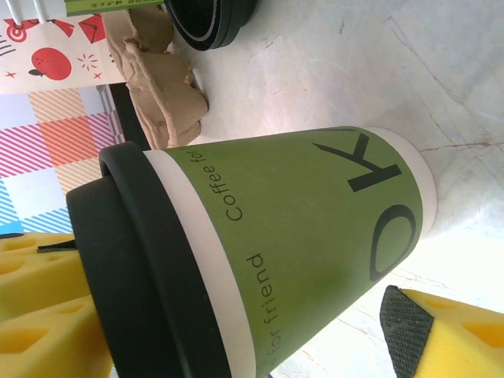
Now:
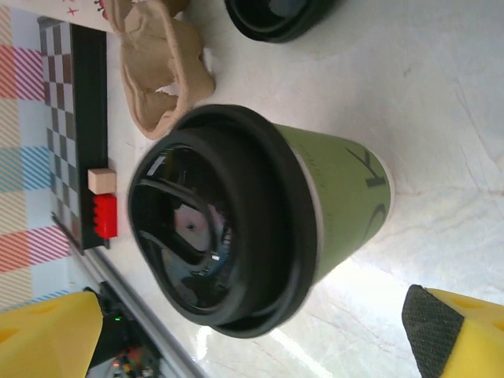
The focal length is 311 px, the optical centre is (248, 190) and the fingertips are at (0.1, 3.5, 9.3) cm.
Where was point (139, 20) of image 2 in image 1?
[131, 66]
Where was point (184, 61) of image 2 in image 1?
[163, 91]
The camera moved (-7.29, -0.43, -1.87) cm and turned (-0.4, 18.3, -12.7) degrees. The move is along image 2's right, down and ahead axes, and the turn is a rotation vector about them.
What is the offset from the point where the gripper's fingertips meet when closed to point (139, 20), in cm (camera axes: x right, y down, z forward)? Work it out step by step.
Same point in image 1: (131, 66)
Lens distortion: small
Corrected for the turn = (131, 66) rotated by (0.4, -18.3, 12.7) degrees = (37, 1)
Parallax in x = 37 − 139 = -102 px
Pixels from centre = 37 − 248 = -211 px
Depth = (focal length × move right − pixels from centre × move ahead) / parallax = (311 × (-7.29) − (-211) × (-1.87)) / (-102) = (-2267.19 − 394.57) / (-102) = -2661.76 / (-102) = 26.1 cm
Right of the camera = (x − centre x) × depth / focal length = (139 − 248) × 26.1 / 311 = -9.1 cm
Down from the camera = (y − centre y) × depth / focal length = (20 − 190) × 26.1 / 311 = -14.3 cm
Offset = (right, down, depth) − fingertips = (-9.1, -14.3, 26.1) − (0.1, 3.5, 9.3) = (-9.2, -17.8, 16.8) cm
Between the fingers? no
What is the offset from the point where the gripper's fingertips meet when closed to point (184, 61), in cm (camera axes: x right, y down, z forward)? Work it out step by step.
Same point in image 1: (163, 91)
Lens distortion: small
Corrected for the turn = (163, 91) rotated by (0.4, -18.3, 12.7) degrees = (72, 44)
Parallax in x = 72 − 184 = -112 px
Pixels from centre = 72 − 248 = -176 px
Depth = (focal length × move right − pixels from centre × move ahead) / parallax = (311 × (-7.29) − (-176) × (-1.87)) / (-112) = (-2267.19 − 329.12) / (-112) = -2596.31 / (-112) = 23.2 cm
Right of the camera = (x − centre x) × depth / focal length = (184 − 248) × 23.2 / 311 = -4.8 cm
Down from the camera = (y − centre y) × depth / focal length = (61 − 190) × 23.2 / 311 = -9.6 cm
Offset = (right, down, depth) − fingertips = (-4.8, -9.6, 23.2) − (0.1, 3.5, 9.3) = (-4.9, -13.1, 13.9) cm
Between the fingers? no
